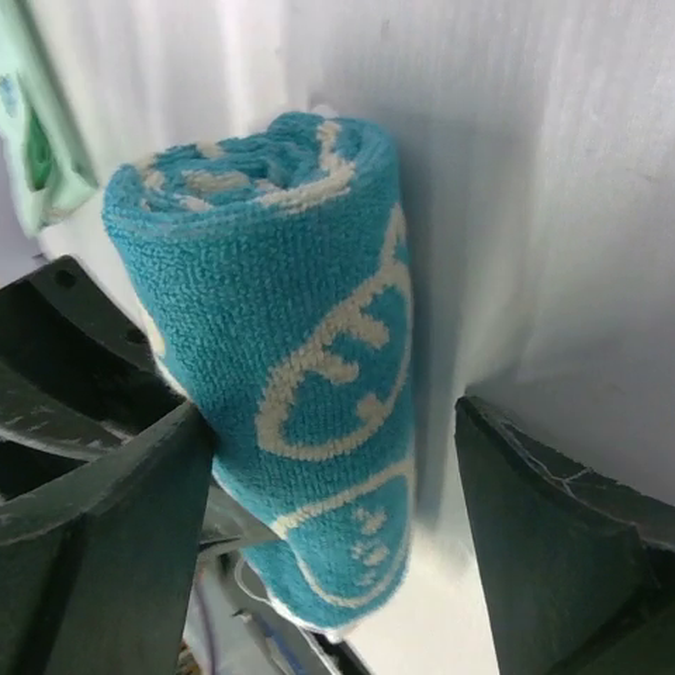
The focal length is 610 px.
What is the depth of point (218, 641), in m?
0.493
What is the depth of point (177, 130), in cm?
23.2
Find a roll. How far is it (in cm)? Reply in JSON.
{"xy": [297, 324], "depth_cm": 11.6}
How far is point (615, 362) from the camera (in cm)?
11.5
